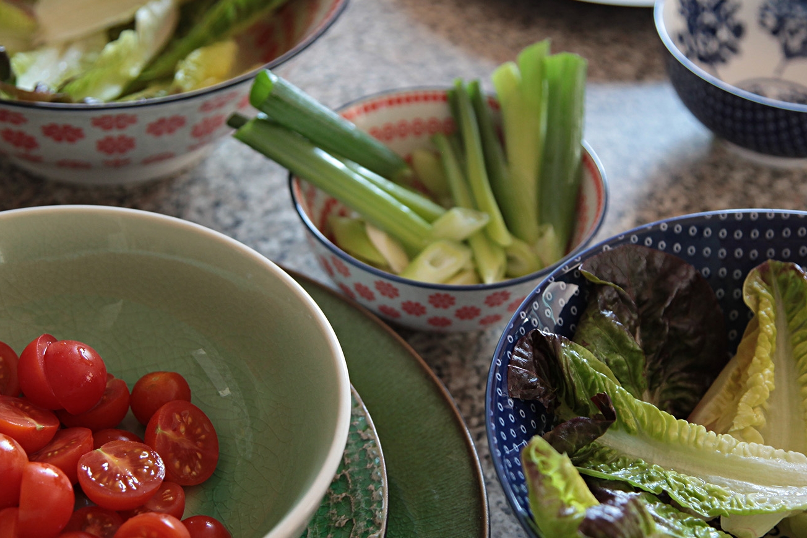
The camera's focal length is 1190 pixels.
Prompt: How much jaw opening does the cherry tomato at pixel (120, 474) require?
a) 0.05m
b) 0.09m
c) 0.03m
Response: c

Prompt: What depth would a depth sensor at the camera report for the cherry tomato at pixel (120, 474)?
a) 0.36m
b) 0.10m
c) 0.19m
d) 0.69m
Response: a

